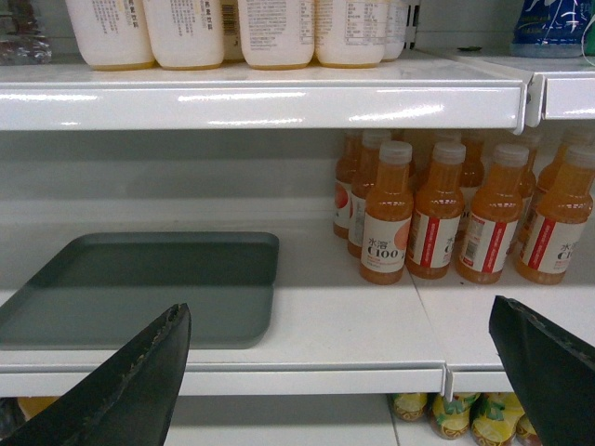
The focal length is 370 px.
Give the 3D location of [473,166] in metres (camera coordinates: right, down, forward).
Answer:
(0.236, -0.087, 0.517)

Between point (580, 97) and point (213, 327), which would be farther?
point (213, 327)

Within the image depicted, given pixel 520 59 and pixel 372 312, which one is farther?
pixel 372 312

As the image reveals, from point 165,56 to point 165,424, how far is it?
0.319m

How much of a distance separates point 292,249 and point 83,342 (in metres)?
0.313

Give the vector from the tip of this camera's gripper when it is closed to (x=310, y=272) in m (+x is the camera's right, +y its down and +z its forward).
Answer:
(0.002, 0.042, 0.455)

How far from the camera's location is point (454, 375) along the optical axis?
0.407m

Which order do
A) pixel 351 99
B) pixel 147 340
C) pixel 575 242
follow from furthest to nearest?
pixel 575 242 > pixel 351 99 > pixel 147 340

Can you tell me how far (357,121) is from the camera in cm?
26.7

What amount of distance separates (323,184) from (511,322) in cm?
58.3

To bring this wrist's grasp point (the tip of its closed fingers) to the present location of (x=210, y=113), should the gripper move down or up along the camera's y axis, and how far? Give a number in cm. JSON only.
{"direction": "up", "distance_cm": 10.3}

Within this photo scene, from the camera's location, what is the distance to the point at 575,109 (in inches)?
10.48

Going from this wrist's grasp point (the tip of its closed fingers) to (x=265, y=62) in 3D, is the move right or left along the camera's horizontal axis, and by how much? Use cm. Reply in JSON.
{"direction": "left", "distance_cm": 4.1}

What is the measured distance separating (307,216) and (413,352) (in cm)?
33.6

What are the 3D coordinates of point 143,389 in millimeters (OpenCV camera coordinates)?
(-32, 32, 74)

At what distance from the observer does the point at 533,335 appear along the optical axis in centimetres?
8.5

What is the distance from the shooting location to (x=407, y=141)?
544 mm

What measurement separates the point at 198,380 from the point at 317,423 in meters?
0.337

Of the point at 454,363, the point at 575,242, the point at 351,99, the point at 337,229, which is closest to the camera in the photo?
the point at 351,99

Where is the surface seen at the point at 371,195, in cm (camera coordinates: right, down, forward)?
(9.0, -4.5, 49.4)

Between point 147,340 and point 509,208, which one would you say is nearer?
point 147,340

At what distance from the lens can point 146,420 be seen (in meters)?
0.077

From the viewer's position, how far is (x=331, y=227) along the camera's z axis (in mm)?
667

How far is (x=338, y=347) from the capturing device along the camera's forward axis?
0.429 m

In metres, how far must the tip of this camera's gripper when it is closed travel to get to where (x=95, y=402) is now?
0.058

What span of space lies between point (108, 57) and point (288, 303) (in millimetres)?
336

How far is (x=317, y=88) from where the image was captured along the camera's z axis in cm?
25.8
